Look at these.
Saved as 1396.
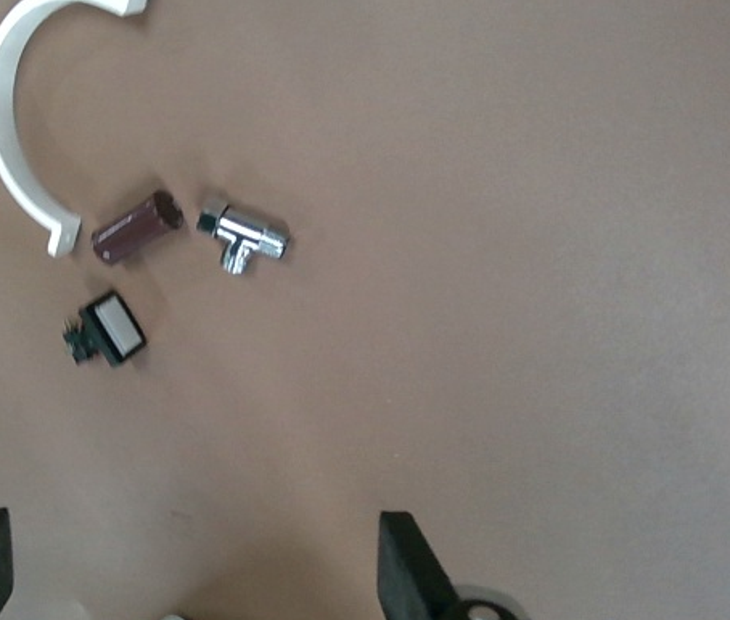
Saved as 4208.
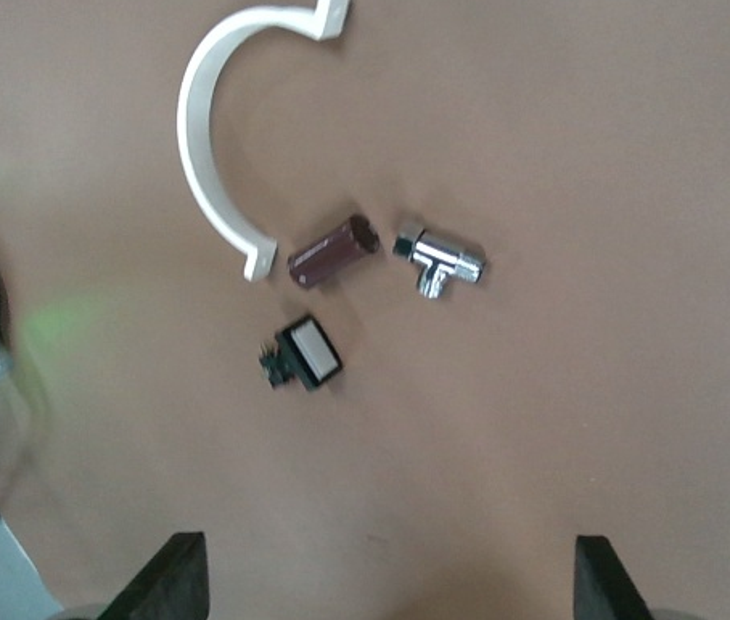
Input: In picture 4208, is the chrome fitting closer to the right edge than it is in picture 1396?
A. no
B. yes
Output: B
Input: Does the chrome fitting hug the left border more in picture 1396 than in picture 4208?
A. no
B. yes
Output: B
